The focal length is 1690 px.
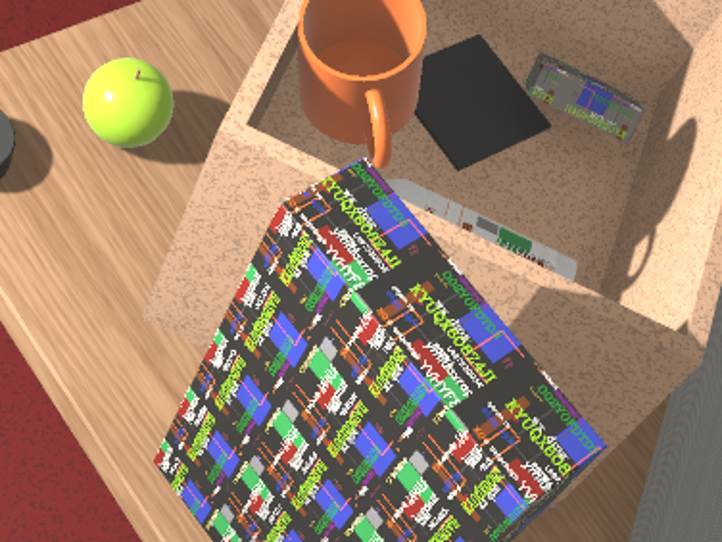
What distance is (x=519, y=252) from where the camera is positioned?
1.141 meters

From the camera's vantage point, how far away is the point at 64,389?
106.9cm

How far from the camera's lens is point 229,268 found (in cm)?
103.0

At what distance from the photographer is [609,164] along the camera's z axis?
1295 mm

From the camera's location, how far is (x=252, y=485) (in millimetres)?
969

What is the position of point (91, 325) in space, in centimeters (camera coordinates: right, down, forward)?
(-17.5, 3.5, 109.5)

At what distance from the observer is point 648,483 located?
1.156 meters

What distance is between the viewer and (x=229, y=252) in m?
1.017

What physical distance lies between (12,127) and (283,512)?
13.53 inches

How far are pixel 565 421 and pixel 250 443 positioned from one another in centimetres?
22.0

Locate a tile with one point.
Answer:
[473, 102]

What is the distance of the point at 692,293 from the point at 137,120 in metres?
0.390

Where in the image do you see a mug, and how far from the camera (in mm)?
[361,43], 1072 mm

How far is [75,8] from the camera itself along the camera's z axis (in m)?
2.419

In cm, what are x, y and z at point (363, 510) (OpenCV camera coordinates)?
(0.2, 12.4, 88.3)

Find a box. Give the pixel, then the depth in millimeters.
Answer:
(365, 427), 843 millimeters
